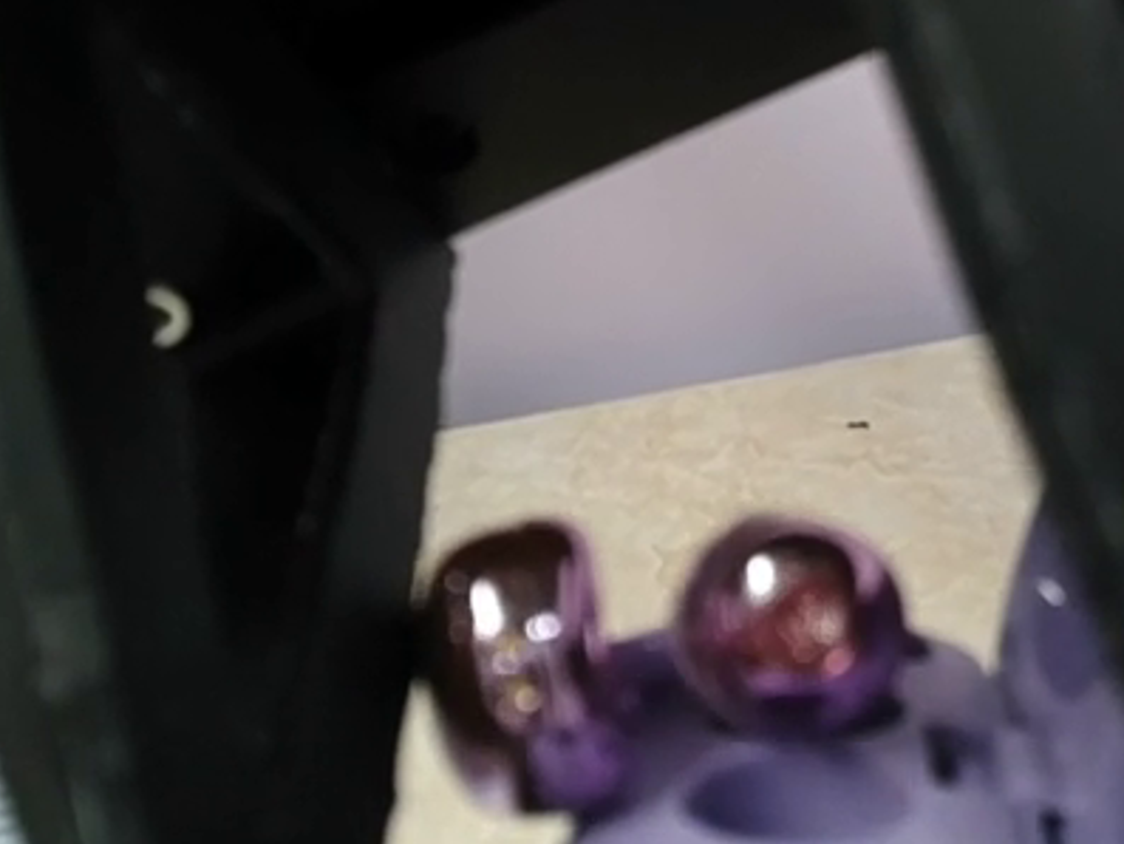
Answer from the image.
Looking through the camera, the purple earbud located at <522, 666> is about 8.5 centimeters away.
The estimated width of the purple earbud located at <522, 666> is 1.1 centimeters.
